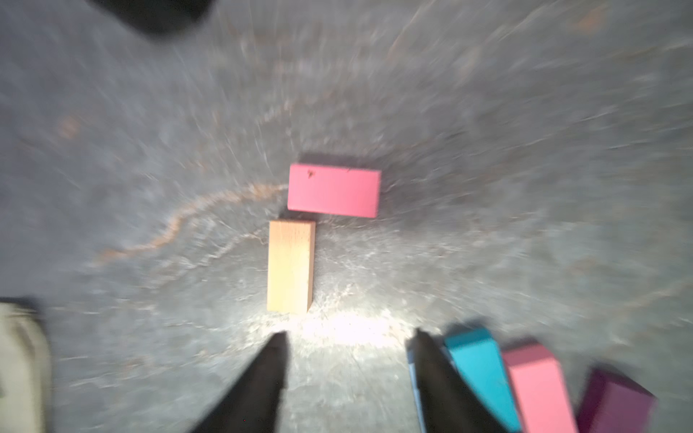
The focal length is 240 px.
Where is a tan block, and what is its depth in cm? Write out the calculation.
Location: (290, 266)
Opposite edges: (288, 313), (292, 220)
Apparent span = sqrt((292 - 288)**2 + (313 - 220)**2) = 93 px
True span ~ 6.1 cm
Distance = focal length * true span / apparent span = 240 * 6.1 / 93 = 15.7 cm
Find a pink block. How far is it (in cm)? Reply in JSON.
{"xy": [334, 191], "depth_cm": 16.1}
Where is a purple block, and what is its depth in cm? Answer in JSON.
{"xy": [614, 405], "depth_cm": 15.4}
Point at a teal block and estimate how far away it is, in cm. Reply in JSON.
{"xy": [480, 375], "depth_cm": 16.1}
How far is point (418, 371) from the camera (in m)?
0.106
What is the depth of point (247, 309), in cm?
18.7
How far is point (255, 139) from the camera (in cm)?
17.8
